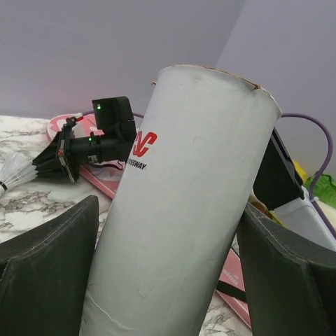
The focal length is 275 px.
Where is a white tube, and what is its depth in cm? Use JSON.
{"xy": [185, 175], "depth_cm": 10.8}
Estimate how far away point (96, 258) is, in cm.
12.0
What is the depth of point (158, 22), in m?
0.77
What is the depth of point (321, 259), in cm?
7.4
